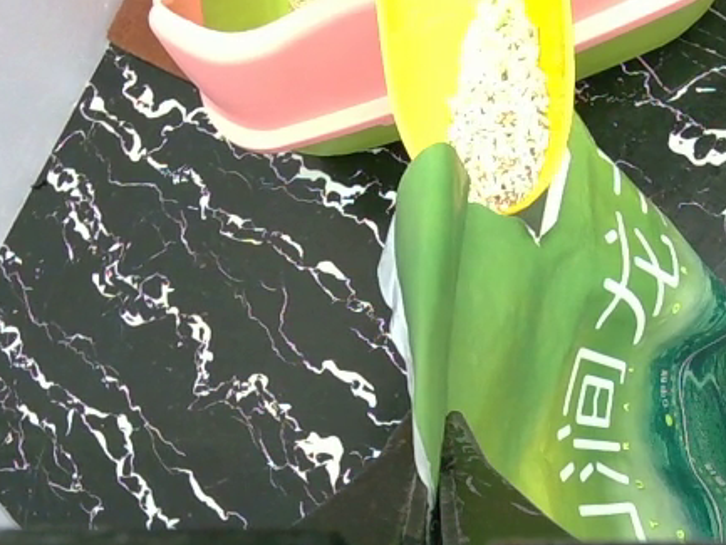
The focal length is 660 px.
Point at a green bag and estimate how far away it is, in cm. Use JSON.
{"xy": [609, 369], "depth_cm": 21.9}
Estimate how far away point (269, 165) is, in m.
0.512
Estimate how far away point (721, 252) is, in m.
0.378
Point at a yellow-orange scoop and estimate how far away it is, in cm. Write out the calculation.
Location: (466, 34)
Edge pixels: (385, 77), (575, 65)
Span in the image = √((575 - 385)² + (77 - 65)²) = 190 px
True span ≈ 5.8 cm
Distance = focal length × true span / span in the image = 660 × 5.8 / 190 = 20.1 cm
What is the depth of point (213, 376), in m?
0.508
